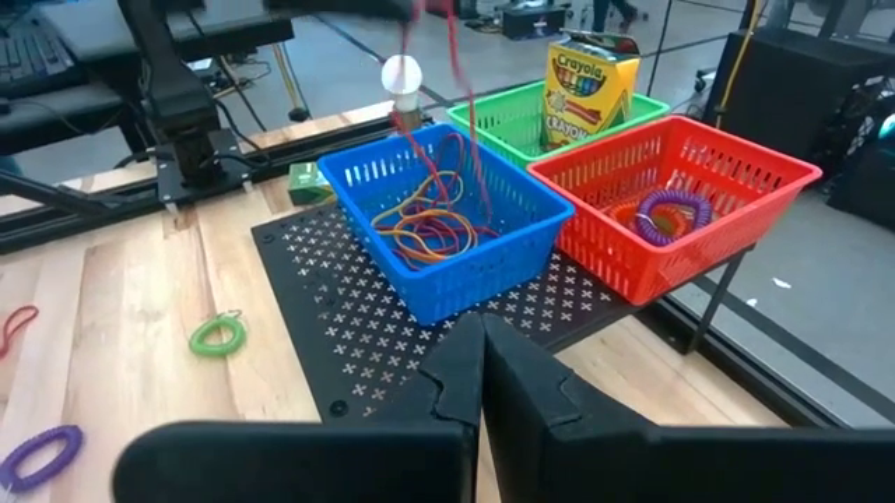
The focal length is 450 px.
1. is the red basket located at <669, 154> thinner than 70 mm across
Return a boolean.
false
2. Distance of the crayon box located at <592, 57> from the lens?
roughly 344 mm
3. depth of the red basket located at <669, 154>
roughly 361 mm
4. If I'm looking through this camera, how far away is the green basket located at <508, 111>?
roughly 411 mm
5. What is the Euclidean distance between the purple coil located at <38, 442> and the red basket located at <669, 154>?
roughly 566 mm
